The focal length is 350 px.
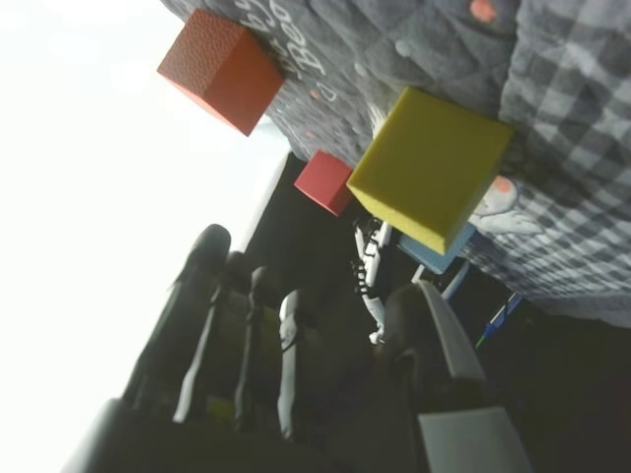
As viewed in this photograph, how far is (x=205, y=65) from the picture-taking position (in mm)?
201

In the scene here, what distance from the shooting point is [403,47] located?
0.119m

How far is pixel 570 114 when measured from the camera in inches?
4.00

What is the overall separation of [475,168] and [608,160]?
0.042 metres

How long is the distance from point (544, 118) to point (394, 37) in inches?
2.29

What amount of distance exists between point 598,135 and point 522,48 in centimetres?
3.9

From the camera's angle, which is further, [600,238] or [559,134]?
[600,238]

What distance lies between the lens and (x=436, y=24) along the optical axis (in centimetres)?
9.9

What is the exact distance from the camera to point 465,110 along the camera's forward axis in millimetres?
133

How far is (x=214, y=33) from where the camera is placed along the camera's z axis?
0.200m

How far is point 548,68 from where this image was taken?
0.091 metres

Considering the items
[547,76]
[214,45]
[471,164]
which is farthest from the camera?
[214,45]

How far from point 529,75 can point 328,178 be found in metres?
0.322

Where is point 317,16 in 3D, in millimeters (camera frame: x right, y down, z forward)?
(-3, -102, 133)

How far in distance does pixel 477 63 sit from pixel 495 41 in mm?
11

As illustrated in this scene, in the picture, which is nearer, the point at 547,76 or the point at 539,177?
the point at 547,76

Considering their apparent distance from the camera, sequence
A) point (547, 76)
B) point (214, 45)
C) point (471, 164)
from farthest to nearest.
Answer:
point (214, 45) > point (471, 164) > point (547, 76)

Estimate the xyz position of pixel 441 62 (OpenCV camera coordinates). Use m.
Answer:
(0.040, -0.072, 0.115)

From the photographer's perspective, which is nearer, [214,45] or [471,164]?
[471,164]

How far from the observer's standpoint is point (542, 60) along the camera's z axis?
0.090m

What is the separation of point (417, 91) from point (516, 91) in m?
0.044

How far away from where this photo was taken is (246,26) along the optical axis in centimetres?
19.0

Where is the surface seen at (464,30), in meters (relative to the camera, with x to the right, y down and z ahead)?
(0.041, -0.069, 0.095)
